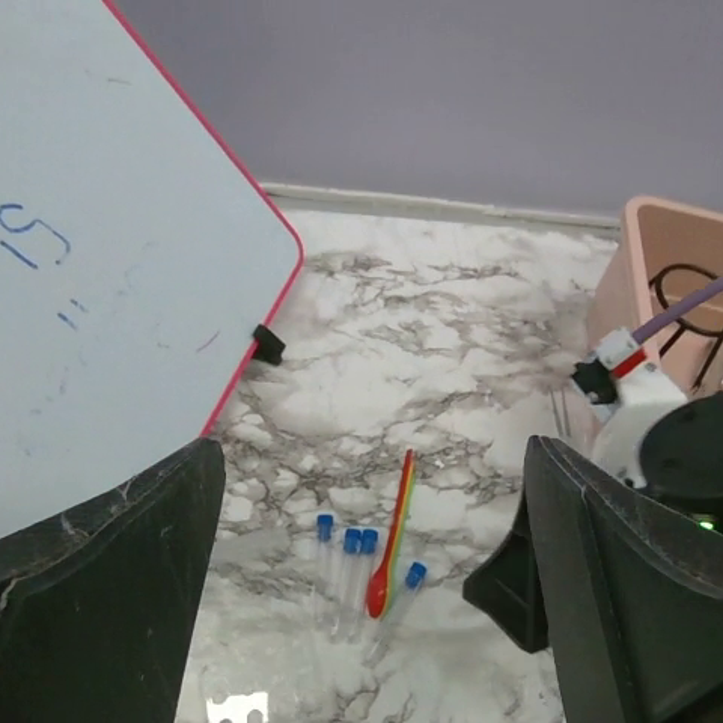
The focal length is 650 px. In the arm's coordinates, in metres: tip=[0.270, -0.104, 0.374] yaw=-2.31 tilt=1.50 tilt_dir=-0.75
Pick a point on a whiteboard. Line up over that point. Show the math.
Whiteboard: pixel (33, 252)
Spot straight below the gripper: (291, 707)
Gap right in the picture ~ -0.197 m
Gap up in the picture ~ 0.235 m
Picture right, in the arm's axes = (cos(yaw), sin(yaw)) = (cos(-2.31), sin(-2.31)) = (-0.674, -0.739)
Picture up, in the arm's axes = (-sin(yaw), cos(yaw)) = (0.739, -0.674)
Move = gap right * picture right + gap up * picture up = -0.197 * (-0.674, -0.739) + 0.235 * (0.739, -0.674) = (0.306, -0.013) m
Goal = tip + move = (0.270, -0.104) + (0.306, -0.013) = (0.576, -0.117) m
Distance to move = sqrt(0.306**2 + (-0.013)**2) = 0.306 m
Lined up already (within 0.02 m)? 0.306 >= 0.02, so no
